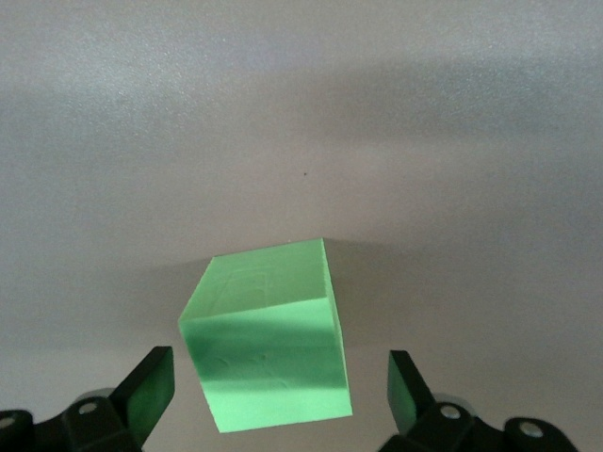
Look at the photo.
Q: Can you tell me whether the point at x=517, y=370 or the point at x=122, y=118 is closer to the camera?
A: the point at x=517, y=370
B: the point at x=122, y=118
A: B
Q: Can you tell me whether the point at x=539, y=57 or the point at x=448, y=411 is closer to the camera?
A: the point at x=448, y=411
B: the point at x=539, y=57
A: A
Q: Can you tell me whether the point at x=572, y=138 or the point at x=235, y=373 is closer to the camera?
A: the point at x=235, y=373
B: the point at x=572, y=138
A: A
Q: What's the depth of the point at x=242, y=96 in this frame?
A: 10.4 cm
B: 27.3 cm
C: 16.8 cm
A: C
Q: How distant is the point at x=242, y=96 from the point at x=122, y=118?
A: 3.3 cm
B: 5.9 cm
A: B
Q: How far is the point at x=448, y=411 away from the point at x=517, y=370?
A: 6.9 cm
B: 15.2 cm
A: B
